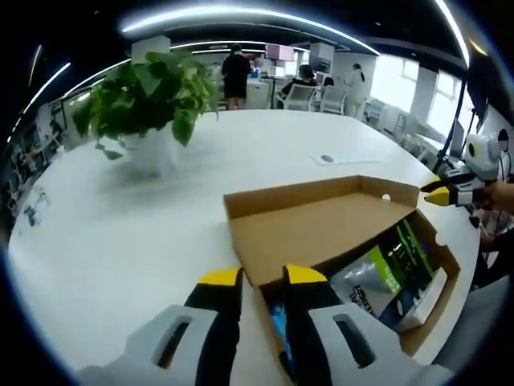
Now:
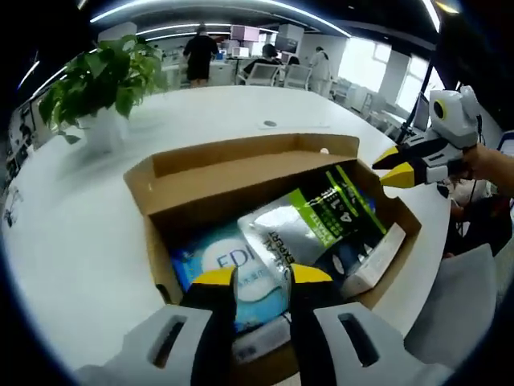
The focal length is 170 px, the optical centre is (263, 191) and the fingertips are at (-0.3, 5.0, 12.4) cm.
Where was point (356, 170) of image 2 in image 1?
[416, 220]
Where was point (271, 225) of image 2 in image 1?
[356, 280]
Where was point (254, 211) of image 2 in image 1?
[344, 268]
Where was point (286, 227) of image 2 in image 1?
[367, 281]
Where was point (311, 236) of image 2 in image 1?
[384, 286]
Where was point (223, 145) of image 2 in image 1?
[295, 189]
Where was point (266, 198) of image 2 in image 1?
[353, 254]
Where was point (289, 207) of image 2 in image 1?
[370, 263]
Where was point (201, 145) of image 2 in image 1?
[274, 188]
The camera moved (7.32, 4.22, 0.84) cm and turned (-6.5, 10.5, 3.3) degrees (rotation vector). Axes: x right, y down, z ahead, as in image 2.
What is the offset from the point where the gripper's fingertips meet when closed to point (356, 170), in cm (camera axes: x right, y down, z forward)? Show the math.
Same point in image 1: (416, 220)
Lens distortion: too large to triangulate
Depth ~ 24.3 cm
Right of the camera ~ 14.9 cm
Down from the camera ~ -3.5 cm
From the fingertips = (right, down, depth) - fingertips = (14.9, -3.5, 24.3) - (-0.3, 5.0, 12.4) = (15.2, -8.5, 11.9) cm
Would the fingertips close on that exact spot? no
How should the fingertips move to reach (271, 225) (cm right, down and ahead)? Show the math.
Same point in image 1: (356, 280)
Lens distortion: too large to triangulate
Depth ~ 17.2 cm
Right of the camera = (x - centre x) * depth / focal length = (271 - 263) * 17.2 / 170 = 0.8 cm
Down from the camera = (y - centre y) * depth / focal length = (225 - 191) * 17.2 / 170 = 3.4 cm
From the fingertips = (right, down, depth) - fingertips = (0.8, 3.4, 17.2) - (-0.3, 5.0, 12.4) = (1.1, -1.6, 4.8) cm
Would the fingertips close on that exact spot? no
